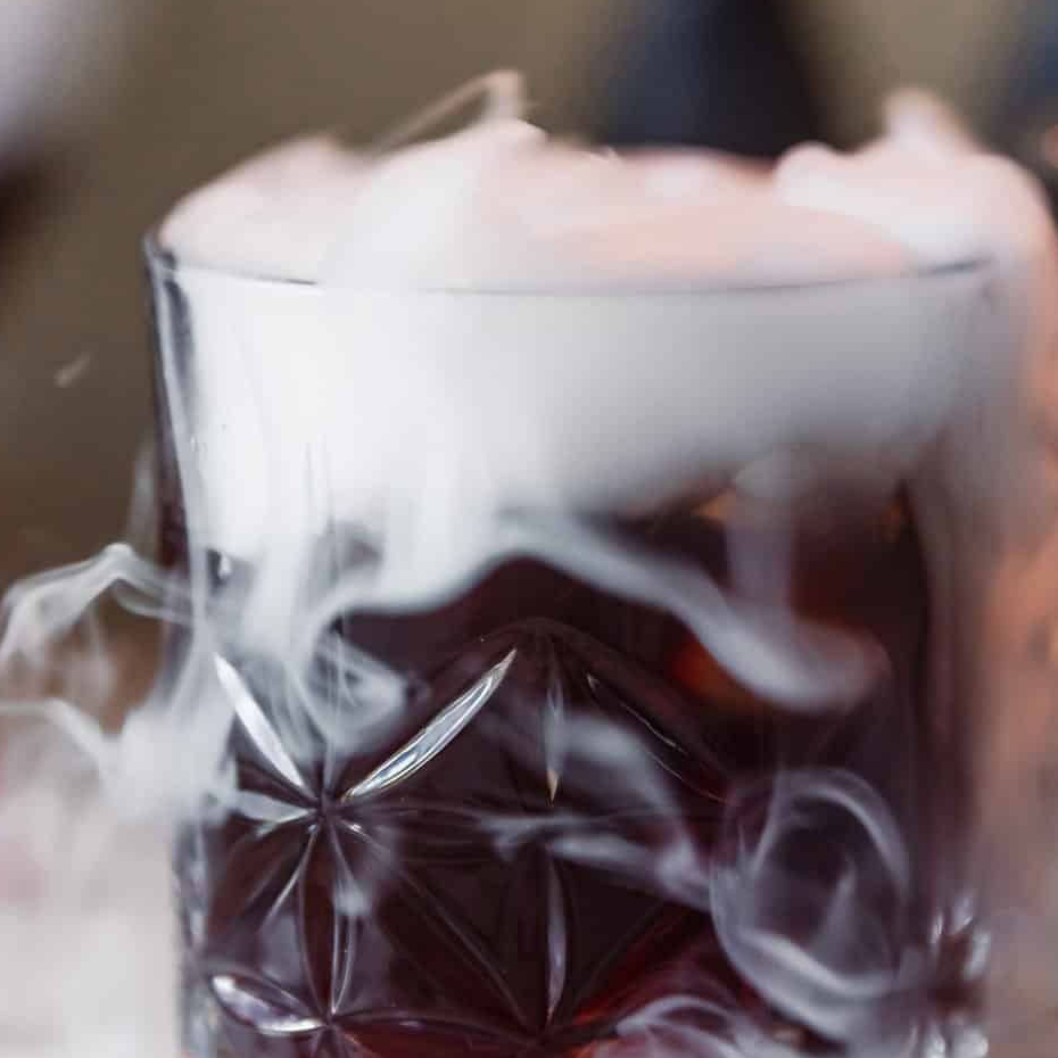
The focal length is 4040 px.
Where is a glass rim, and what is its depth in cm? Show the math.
Location: (560, 290)
Edges: (149, 267), (991, 267)
Size in the image = 991 - 149 = 842 px
Actual size ≈ 8.3 cm
Distance from the camera = focal length × actual size / size in the image = 4040 × 8.3 / 842 = 39.8 cm
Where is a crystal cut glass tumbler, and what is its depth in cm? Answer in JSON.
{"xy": [589, 747], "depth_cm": 39.5}
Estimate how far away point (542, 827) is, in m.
0.40
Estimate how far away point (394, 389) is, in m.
0.39
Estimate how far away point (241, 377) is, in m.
0.40
